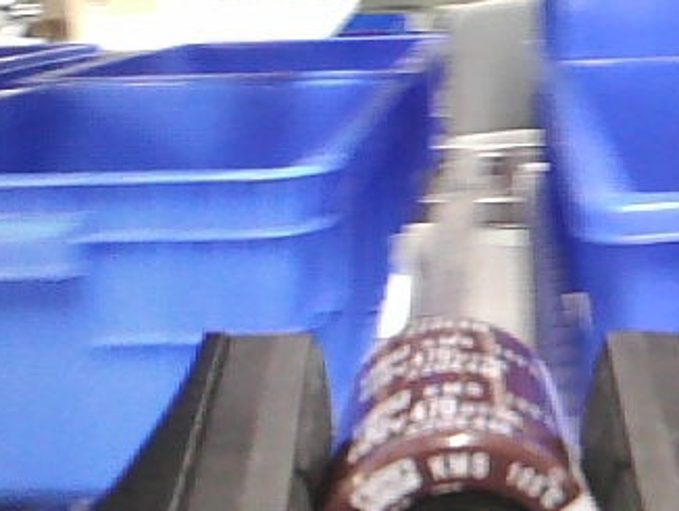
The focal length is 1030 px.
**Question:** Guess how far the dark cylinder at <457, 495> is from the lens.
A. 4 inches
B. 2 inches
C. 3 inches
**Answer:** A.

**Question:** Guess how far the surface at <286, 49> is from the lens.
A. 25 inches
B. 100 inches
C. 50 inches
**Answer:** C.

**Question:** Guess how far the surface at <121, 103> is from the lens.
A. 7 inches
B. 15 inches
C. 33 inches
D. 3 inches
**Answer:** C.

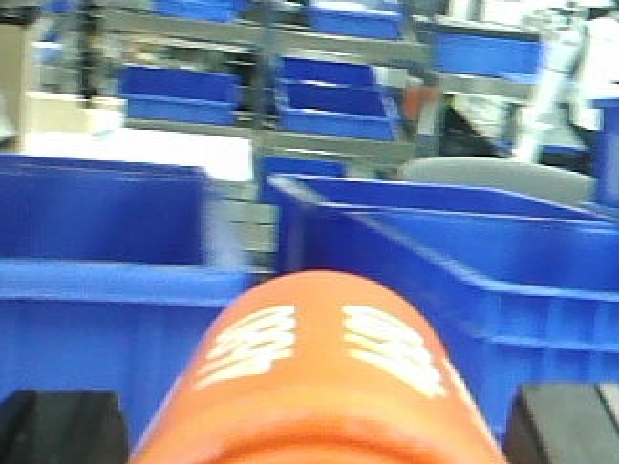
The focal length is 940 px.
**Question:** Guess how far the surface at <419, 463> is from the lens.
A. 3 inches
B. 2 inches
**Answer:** A.

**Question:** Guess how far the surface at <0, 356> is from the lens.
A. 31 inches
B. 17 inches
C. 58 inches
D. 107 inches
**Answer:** B.

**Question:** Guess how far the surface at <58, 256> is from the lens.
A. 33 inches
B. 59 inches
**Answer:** A.

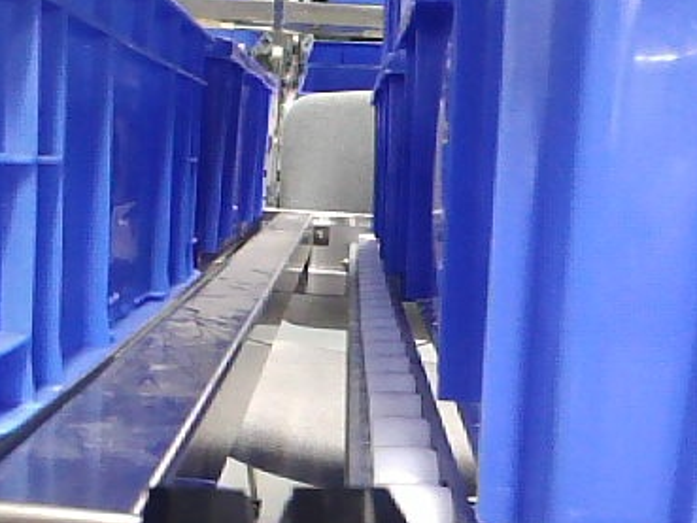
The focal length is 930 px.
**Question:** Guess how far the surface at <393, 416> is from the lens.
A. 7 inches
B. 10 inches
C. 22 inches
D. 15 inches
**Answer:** D.

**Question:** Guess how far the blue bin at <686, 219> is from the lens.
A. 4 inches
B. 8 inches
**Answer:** B.

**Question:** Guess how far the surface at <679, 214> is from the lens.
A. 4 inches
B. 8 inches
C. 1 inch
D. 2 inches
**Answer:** B.

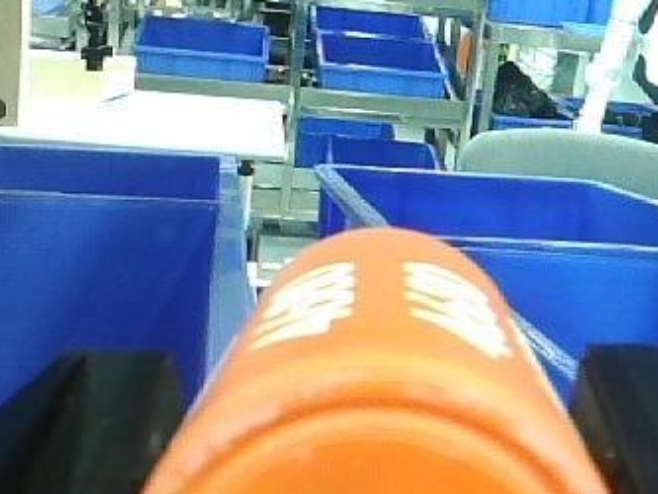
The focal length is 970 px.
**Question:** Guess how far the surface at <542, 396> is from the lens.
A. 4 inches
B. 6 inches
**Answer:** A.

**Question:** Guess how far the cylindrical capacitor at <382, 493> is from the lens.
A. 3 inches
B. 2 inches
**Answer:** A.

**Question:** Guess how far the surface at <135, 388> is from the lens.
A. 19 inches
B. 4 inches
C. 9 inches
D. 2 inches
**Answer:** B.

